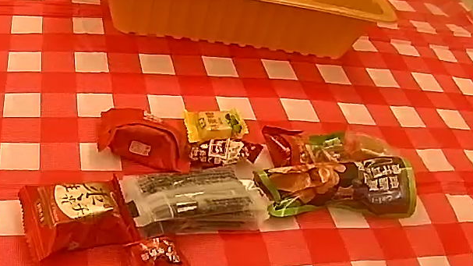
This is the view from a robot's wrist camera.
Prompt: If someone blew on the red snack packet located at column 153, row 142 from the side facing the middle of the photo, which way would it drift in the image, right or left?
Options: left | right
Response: left

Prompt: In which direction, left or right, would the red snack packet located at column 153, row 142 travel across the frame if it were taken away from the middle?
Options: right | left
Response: left

